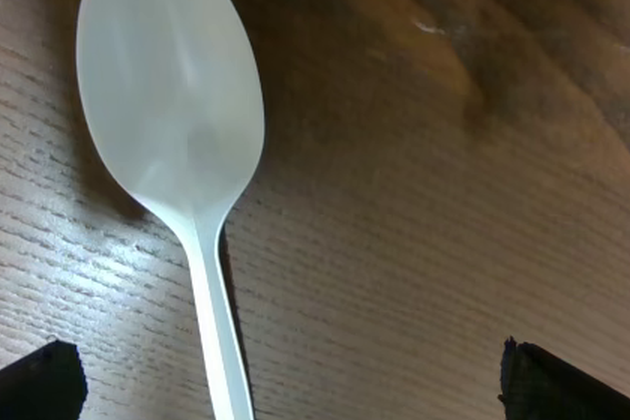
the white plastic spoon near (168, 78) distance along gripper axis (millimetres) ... 34
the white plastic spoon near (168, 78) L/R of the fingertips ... left
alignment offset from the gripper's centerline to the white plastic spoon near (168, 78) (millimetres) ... left by 24, up by 49
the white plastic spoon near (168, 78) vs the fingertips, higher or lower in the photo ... higher
